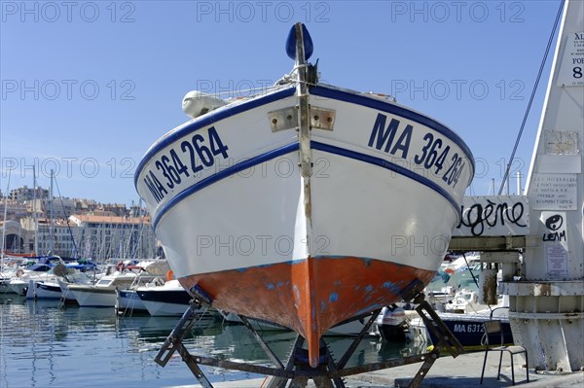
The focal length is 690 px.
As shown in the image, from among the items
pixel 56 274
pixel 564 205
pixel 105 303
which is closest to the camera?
pixel 564 205

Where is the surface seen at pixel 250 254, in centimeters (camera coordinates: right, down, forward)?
(-38, 56, 638)

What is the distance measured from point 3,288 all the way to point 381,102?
49.1 metres

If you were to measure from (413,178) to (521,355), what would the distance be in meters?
4.45

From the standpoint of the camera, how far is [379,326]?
2091cm

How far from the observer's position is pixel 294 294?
6164mm

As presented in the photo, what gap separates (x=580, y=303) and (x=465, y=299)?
564 inches

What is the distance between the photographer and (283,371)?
7.07m

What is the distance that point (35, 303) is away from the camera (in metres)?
40.5

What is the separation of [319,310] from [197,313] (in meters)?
1.92

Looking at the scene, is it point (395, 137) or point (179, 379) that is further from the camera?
point (179, 379)

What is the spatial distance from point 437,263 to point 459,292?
19.3 metres

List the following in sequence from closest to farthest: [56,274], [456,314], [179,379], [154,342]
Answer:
[179,379] → [456,314] → [154,342] → [56,274]

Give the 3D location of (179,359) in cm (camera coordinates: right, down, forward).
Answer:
(-306, 451, 1873)

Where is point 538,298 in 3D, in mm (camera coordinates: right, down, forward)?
(3275, 1382, 9133)

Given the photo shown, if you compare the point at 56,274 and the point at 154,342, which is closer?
the point at 154,342

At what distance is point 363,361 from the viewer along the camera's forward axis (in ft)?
58.6

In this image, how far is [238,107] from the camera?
241 inches

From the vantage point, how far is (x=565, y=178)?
9.23 m

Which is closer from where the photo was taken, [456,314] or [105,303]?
[456,314]

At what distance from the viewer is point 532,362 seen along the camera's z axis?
9109 millimetres

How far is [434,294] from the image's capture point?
27.7 m

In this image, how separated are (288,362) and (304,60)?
10.9 feet
